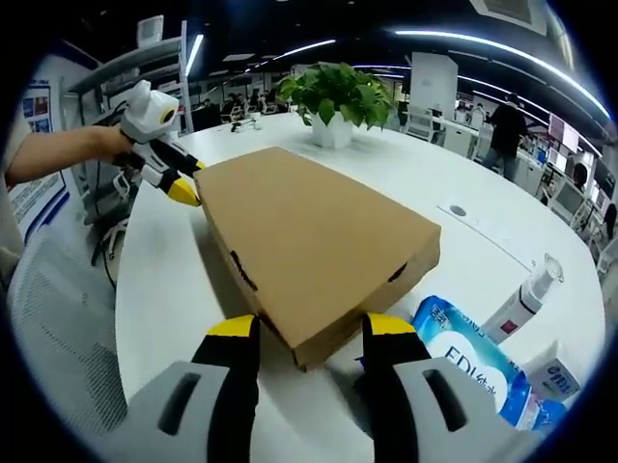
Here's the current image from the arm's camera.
Which has the lower depth value, the potted green plant at (338,96) or the box at (309,241)? the box
Which has the lower depth value, the spot at (260,130) or the spot at (186,312)? the spot at (186,312)
Which has the lower depth value, the spot at (430,77) or the spot at (274,284)? the spot at (274,284)
Which has the lower depth value, the spot at (162,222) or the spot at (292,323)? the spot at (292,323)
How far is it from the spot at (274,284) over to the box at (309,241)? Say it as you would aloud. four centimetres
What distance is the spot at (424,84) from the camera at? Say it as you would aloud. three hundred sixty-four centimetres
